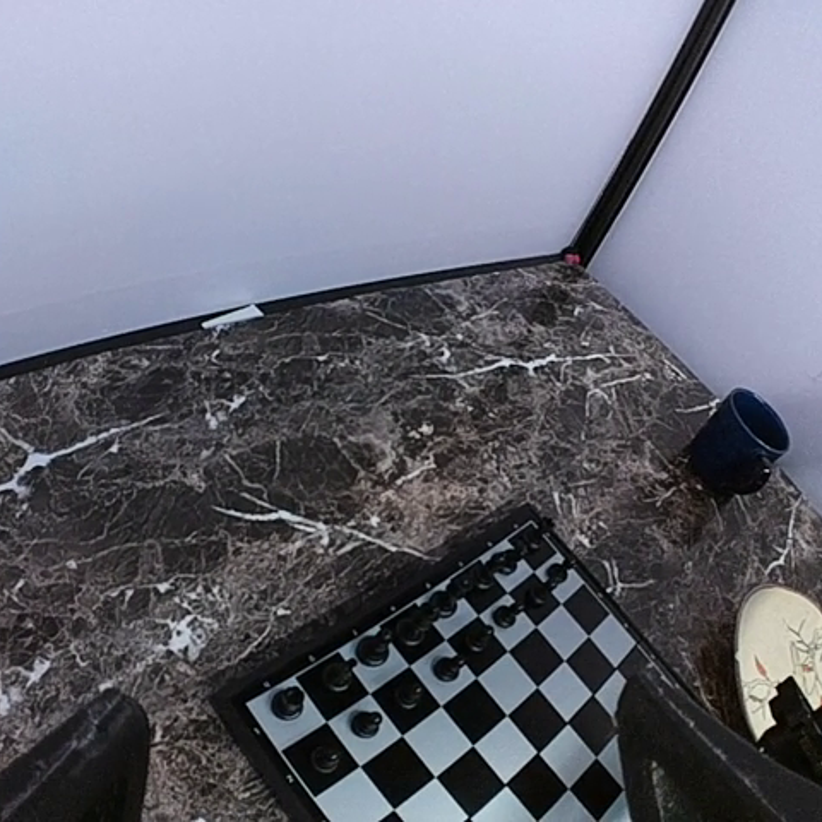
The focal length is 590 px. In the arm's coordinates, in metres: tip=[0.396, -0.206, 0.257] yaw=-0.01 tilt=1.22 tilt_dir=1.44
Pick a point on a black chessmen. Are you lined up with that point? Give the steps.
Black chessmen: at (288, 702)
Spot straight below the gripper: (245, 820)
Error right in the image ≈ 0.014 m
Error up in the image ≈ 0.063 m
Image right, in the arm's axes = (cos(yaw), sin(yaw)) = (cos(-0.01), sin(-0.01)) = (1.000, -0.010)
Image up, in the arm's axes = (-sin(yaw), cos(yaw)) = (0.010, 1.000)
Move = error right · image right + error up · image up = 0.014 · (1.000, -0.010) + 0.063 · (0.010, 1.000) = (0.015, 0.063) m
Goal = tip + move = (0.396, -0.206) + (0.015, 0.063) = (0.411, -0.143) m
Length of the move = √(0.015² + 0.063²) = 0.065 m
Lined up (within 0.02 m)? 0.065 ≥ 0.02, so no
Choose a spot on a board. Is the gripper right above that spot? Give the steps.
Board: at (509, 740)
Spot straight below the gripper: (245, 820)
Error right in the image ≈ 0.152 m
Error up in the image ≈ 0.053 m
Image right, in the arm's axes = (cos(yaw), sin(yaw)) = (cos(-0.01), sin(-0.01)) = (1.000, -0.010)
Image up, in the arm's axes = (-sin(yaw), cos(yaw)) = (0.010, 1.000)
Move = error right · image right + error up · image up = 0.152 · (1.000, -0.010) + 0.053 · (0.010, 1.000) = (0.153, 0.051) m
Goal = tip + move = (0.396, -0.206) + (0.153, 0.051) = (0.549, -0.155) m
Length of the move = √(0.153² + 0.051²) = 0.161 m
Lined up (within 0.02 m)? 0.161 ≥ 0.02, so no
